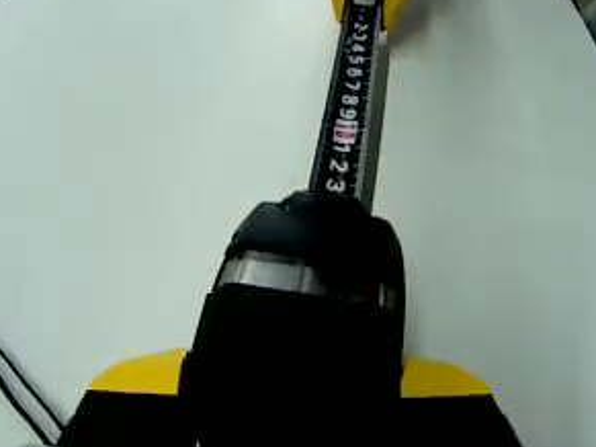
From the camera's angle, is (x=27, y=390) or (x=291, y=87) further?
(x=291, y=87)

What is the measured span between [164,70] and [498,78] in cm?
21.6

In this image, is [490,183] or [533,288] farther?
[490,183]

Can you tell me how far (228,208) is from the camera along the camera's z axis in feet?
0.645

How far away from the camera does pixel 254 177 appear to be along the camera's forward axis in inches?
8.10

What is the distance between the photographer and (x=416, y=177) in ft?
0.684

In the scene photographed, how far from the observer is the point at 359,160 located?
0.207 metres

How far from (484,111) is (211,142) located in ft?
0.521

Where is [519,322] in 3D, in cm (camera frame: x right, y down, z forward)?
(9.6, 4.7, 17.0)

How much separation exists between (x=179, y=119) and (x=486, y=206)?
0.549 ft

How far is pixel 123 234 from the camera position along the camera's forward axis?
0.188 metres

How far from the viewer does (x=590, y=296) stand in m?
0.175

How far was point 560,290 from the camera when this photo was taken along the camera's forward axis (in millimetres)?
177

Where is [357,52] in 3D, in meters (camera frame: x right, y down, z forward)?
(0.036, -0.103, 0.246)

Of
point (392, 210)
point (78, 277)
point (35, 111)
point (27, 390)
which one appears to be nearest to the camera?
point (27, 390)

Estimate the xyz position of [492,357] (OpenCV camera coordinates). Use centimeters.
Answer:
(8.0, 5.9, 16.2)

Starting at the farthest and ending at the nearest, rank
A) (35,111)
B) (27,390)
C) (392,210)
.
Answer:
(35,111) > (392,210) > (27,390)

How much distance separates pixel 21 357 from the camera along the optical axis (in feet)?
0.505

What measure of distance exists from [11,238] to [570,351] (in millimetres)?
269

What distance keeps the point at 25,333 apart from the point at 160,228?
81 millimetres

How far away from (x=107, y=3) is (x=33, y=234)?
0.692 ft

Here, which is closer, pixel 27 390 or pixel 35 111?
pixel 27 390

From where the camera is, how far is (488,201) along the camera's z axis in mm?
202
